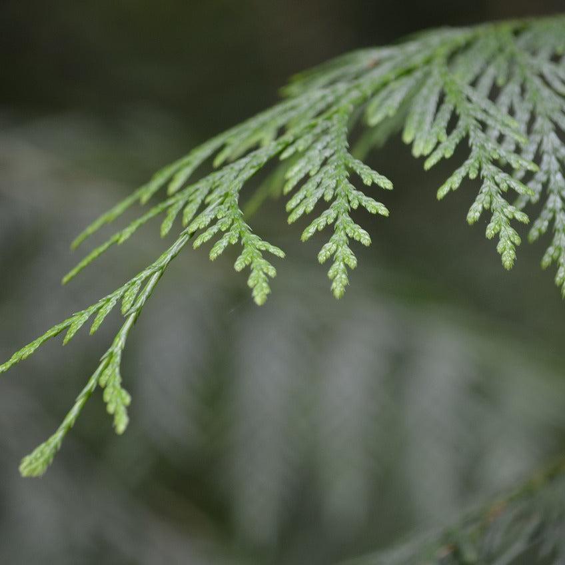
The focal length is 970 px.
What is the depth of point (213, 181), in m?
0.189
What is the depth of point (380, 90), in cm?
21.2
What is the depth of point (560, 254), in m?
0.165
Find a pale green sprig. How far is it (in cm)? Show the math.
Position in the image: (106, 362)
Edges: (30, 476), (184, 232)
Size in the image = √((184 − 30)² + (476 − 232)²) = 289 px
Physical size ≈ 4.8 cm
Distance from the camera = focal length × physical size / size in the image = 970 × 4.8 / 289 = 16.1 cm
